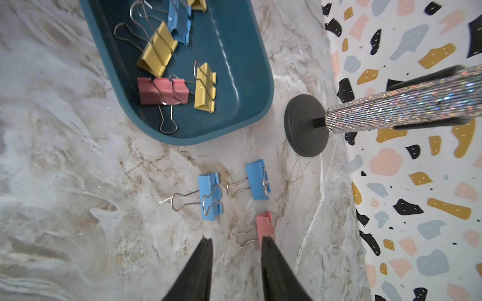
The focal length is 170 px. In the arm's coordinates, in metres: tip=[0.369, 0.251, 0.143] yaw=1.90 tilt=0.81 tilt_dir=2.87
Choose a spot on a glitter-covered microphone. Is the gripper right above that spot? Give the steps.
Glitter-covered microphone: at (404, 104)
Spot straight below the gripper: (183, 210)
Offset right in the picture ≈ 0.164 m
Offset up in the picture ≈ 0.103 m
Picture right, in the arm's axes = (cos(yaw), sin(yaw)) = (cos(1.90), sin(1.90)) = (-0.323, 0.946)
Picture up, in the arm's axes = (-sin(yaw), cos(yaw)) = (-0.946, -0.323)
Move = offset right * picture right + offset up * picture up = 0.164 * (-0.323, 0.946) + 0.103 * (-0.946, -0.323) = (-0.150, 0.122) m
Goal = tip + move = (0.369, 0.251) + (-0.150, 0.122) = (0.219, 0.373) m
Distance to move = sqrt((-0.150)^2 + 0.122^2) = 0.193 m
Lined up (within 0.02 m)? 0.193 >= 0.02, so no
